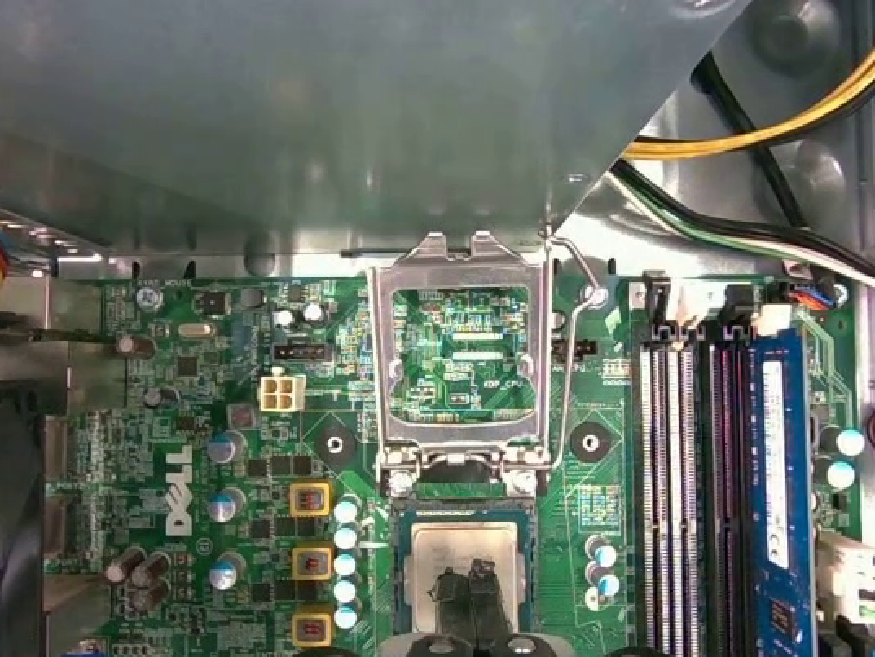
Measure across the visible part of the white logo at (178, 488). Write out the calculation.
True span ≈ 2.4 cm
Opposite edges: (178, 454), (178, 535)
Span in pixels = 535 - 454 = 81 px
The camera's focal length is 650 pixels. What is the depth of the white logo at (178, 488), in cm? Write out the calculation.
Depth = focal length · true span / span in pixels = 650 · 2.4 / 81 = 19.3 cm
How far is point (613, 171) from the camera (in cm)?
18.4
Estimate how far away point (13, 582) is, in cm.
13.7
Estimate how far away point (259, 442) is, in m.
0.192
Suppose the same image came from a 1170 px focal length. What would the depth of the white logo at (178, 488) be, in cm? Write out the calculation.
Depth = focal length · true span / span in pixels = 1170 · 2.4 / 81 = 34.7 cm
